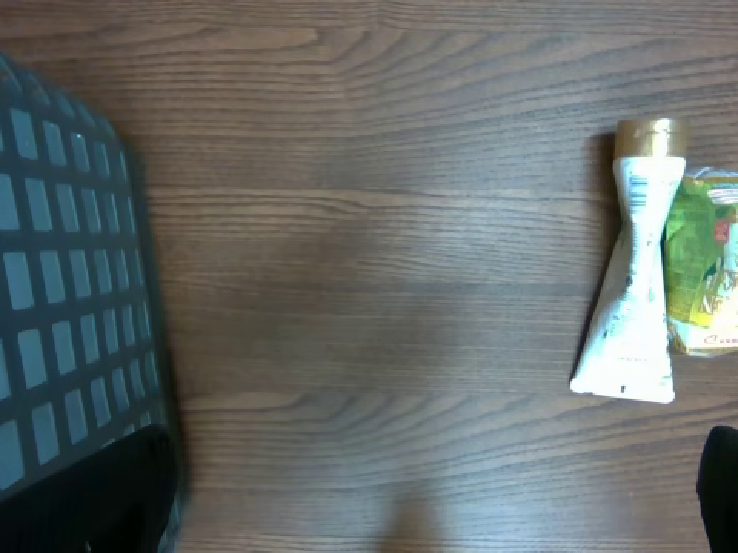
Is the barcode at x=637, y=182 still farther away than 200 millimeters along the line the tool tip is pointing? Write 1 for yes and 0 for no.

1

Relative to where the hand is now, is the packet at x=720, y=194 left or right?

Right.

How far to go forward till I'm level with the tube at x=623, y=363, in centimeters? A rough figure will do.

24 centimeters.

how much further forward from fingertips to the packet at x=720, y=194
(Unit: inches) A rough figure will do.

10 inches.

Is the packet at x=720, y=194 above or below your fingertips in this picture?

Above.

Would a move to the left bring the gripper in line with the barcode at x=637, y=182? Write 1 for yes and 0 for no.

0

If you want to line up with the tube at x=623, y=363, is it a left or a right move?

Right.

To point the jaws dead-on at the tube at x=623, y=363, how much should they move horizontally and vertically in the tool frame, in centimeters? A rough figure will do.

Right by 15 centimeters, down by 15 centimeters.

